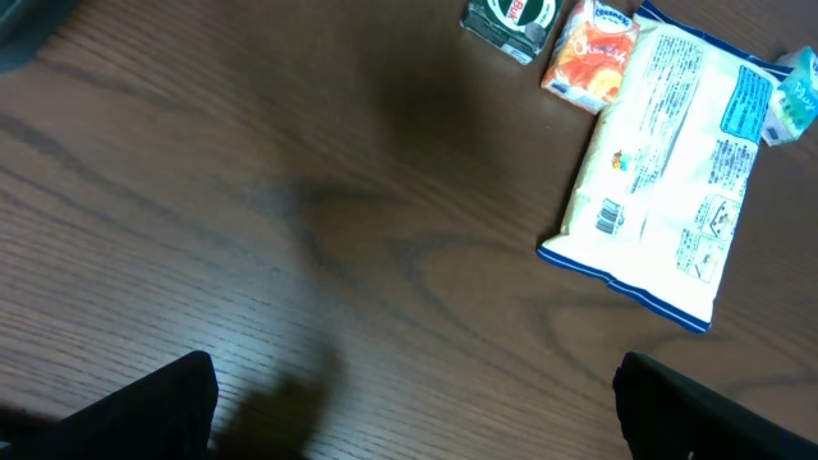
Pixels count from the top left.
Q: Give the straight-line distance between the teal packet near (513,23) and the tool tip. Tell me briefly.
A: approx 10.8 inches
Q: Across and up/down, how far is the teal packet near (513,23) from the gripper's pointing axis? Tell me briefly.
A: Move the gripper 2.8 inches right and 3.0 inches up.
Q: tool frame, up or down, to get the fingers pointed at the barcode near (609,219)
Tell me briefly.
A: You'd move down.
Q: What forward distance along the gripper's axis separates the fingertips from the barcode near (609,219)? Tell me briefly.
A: Approximately 7.8 inches.
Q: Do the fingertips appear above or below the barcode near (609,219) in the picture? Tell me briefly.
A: The fingertips appear below the barcode near (609,219) in the picture.
